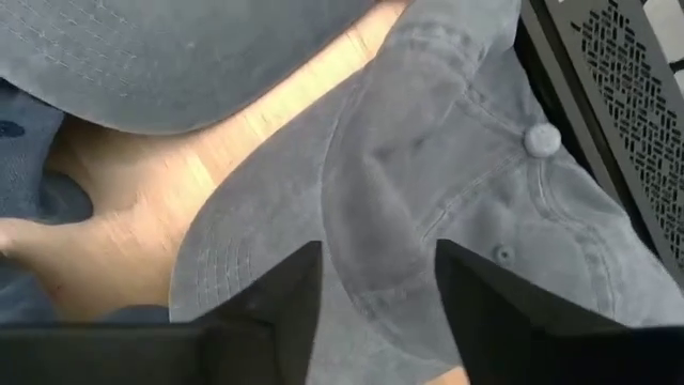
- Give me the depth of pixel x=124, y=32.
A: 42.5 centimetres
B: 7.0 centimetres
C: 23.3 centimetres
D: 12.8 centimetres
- D
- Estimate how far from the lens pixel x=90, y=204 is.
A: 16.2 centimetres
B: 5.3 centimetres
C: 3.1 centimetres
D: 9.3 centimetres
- A
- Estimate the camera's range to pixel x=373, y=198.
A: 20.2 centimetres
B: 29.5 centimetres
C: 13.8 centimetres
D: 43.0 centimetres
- C
